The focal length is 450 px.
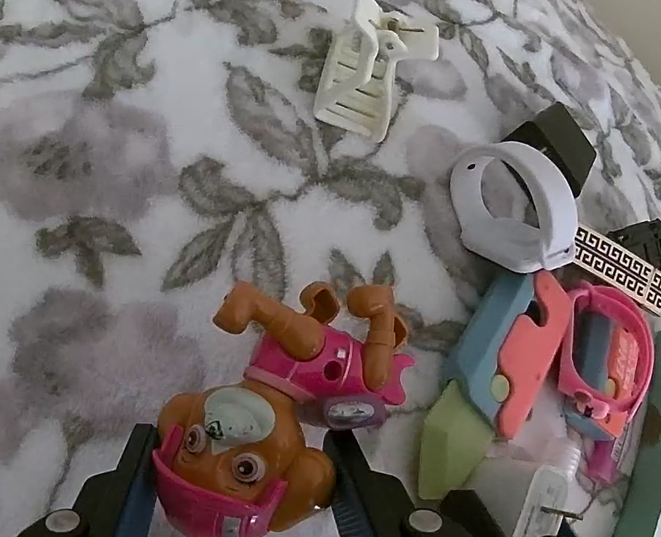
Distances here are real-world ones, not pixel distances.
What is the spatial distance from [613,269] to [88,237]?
22.5 cm

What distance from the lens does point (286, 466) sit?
0.094m

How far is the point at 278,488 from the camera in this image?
0.090 metres

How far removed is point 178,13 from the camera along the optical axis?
169mm

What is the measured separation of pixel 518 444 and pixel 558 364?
44 millimetres

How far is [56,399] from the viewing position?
0.373 ft

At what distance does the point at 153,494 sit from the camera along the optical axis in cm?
8.9

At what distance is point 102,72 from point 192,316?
104mm

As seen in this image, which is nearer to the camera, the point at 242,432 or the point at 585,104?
the point at 242,432

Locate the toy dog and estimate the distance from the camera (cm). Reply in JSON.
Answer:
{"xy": [240, 462], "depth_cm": 8.9}

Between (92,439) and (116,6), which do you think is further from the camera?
(116,6)

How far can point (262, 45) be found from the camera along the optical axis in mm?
178

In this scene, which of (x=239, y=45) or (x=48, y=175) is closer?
(x=48, y=175)

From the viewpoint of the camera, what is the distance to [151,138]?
0.148 metres

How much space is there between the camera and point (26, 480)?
10.3cm

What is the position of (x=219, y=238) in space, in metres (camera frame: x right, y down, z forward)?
(-0.037, -0.010, 0.147)

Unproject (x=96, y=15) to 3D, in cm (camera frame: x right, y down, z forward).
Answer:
(-9.3, -11.5, 15.5)

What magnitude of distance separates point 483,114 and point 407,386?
146 millimetres
